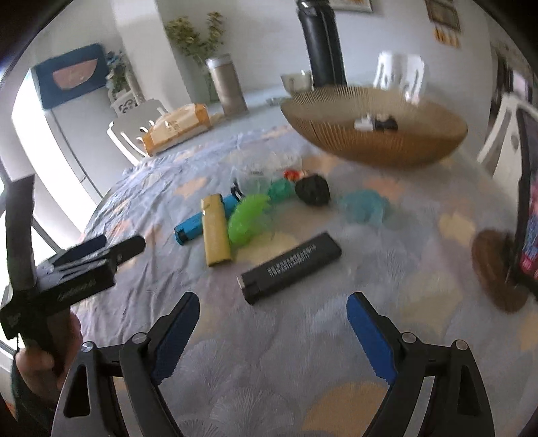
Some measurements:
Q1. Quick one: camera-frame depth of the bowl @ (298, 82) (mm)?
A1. 502 millimeters, roughly.

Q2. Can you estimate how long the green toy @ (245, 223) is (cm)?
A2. 4.8 centimeters.

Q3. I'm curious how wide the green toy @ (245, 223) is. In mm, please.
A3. Something like 28 millimeters.

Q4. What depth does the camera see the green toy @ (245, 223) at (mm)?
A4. It's about 175 millimeters away.

